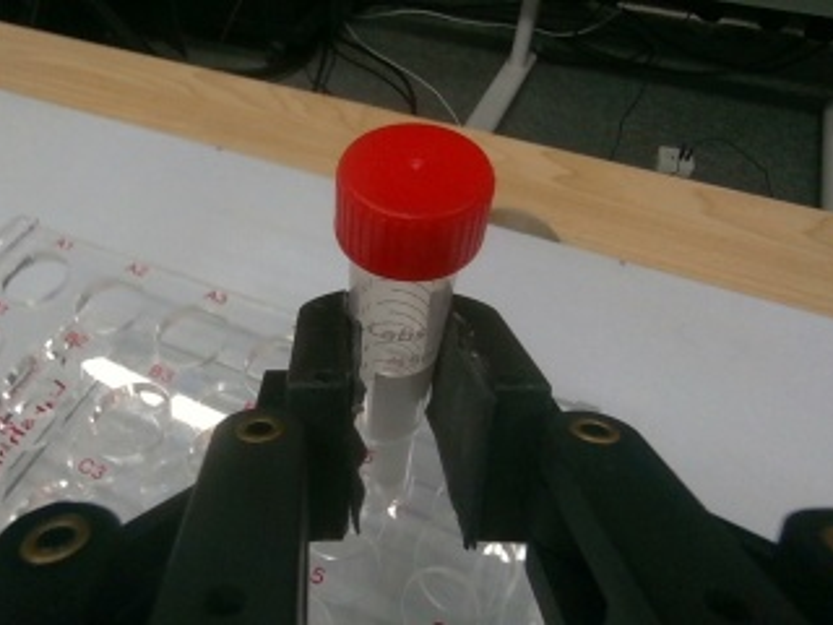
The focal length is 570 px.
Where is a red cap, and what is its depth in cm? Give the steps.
Position in the image: (417, 178)
Opposite edges: (415, 123), (415, 279)
Size in pixels = 279 - 123 = 156 px
Real size: about 1.7 cm
Distance = focal length * real size / size in pixels = 570 * 1.7 / 156 = 6.2 cm
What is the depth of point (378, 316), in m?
0.078
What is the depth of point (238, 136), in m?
0.337
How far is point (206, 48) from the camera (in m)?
1.426
